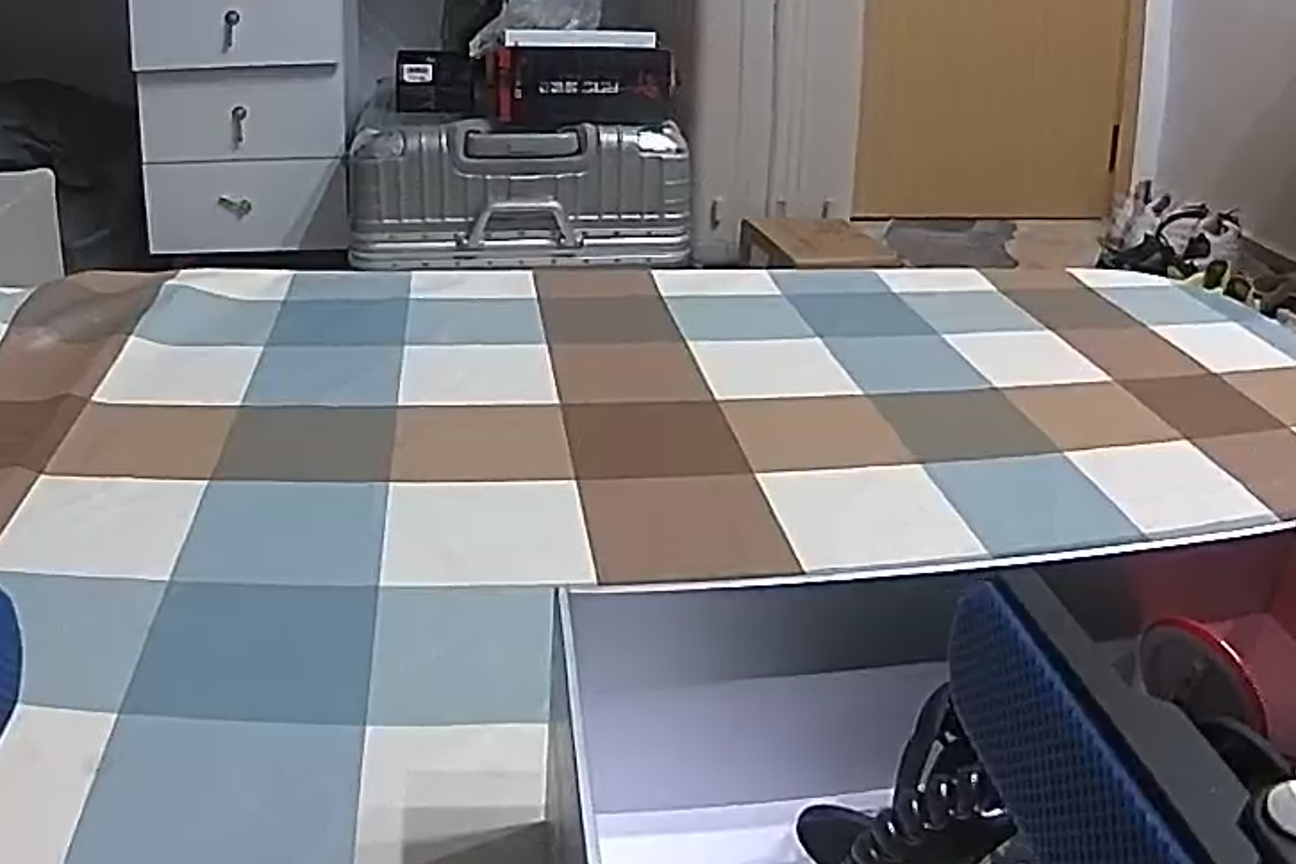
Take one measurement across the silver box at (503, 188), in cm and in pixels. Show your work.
Real size ≈ 46.7 cm
Edges: (348, 188), (689, 188)
Size in pixels = 689 - 348 = 341 px
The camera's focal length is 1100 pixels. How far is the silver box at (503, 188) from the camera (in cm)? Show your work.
Distance from the camera = focal length · real size / size in pixels = 1100 · 46.7 / 341 = 150.6 cm
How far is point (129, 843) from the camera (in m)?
0.21
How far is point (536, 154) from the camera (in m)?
1.47
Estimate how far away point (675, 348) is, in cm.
48.7
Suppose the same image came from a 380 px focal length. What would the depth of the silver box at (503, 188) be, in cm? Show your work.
Distance from the camera = focal length · real size / size in pixels = 380 · 46.7 / 341 = 52.0 cm
